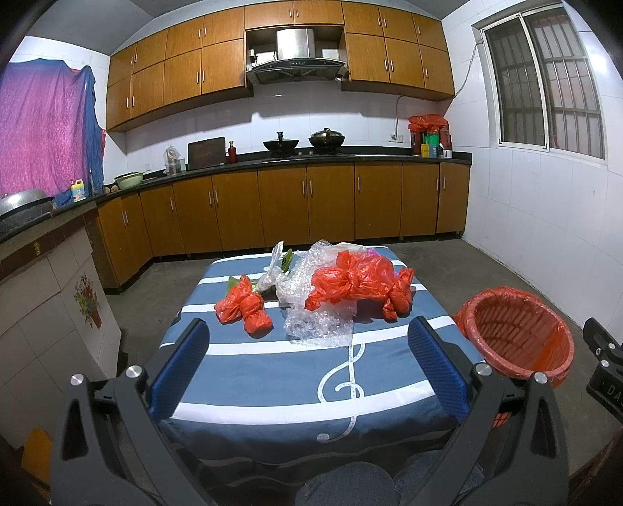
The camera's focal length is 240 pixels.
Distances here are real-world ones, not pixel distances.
Straight-line distance, point (x=126, y=123) to point (x=227, y=188)? 1.45 m
Find the depth of point (x=215, y=150). 2.03 m
point (x=227, y=188) further than 3 m from cam
(Y/N) N
If I'm looking through this camera, how far away is point (x=286, y=239)? 1.93 m
Is the distance from the camera to point (x=359, y=287) smaller than the distance from the camera to point (x=126, y=123)? (Y/N) Y
